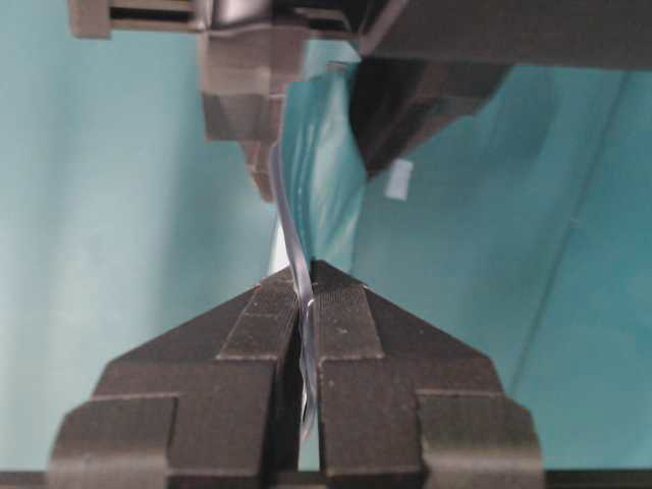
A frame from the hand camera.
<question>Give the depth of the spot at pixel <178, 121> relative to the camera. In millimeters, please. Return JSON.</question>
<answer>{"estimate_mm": 287}</answer>
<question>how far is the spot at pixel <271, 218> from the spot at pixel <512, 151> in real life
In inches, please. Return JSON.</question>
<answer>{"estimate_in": 4.6}</answer>
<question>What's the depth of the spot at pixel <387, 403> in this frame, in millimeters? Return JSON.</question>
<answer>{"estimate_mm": 80}</answer>
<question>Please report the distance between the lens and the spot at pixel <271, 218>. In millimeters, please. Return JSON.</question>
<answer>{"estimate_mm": 309}</answer>
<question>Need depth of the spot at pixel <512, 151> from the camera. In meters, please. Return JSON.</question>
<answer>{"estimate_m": 0.305}</answer>
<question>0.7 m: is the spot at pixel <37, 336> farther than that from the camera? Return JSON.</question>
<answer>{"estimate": false}</answer>
